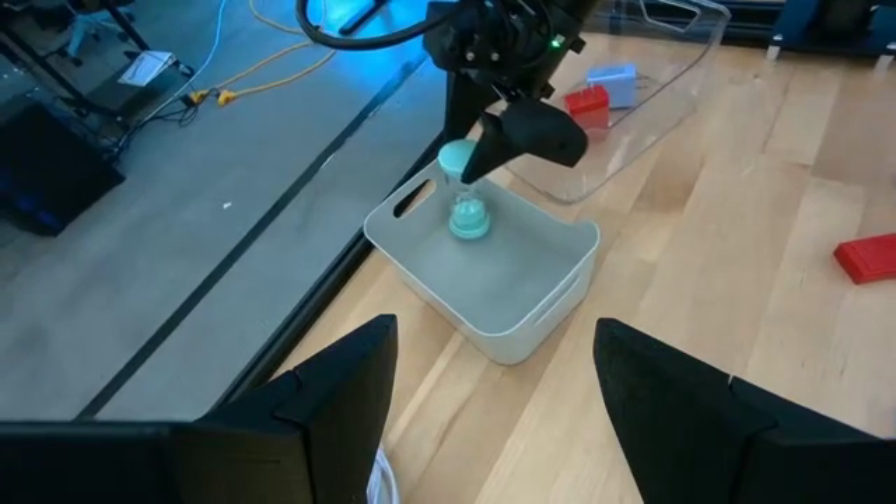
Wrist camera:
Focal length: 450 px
How deep is the mint-green hourglass near [466, 210] relative to the fingertips, in the gripper's pointing direction? I need it in inches. Digits only.
Answer: 14.5
Check whether the end effector's approach axis comes within 1 inch of the mint-green hourglass near [466, 210].
Answer: No.
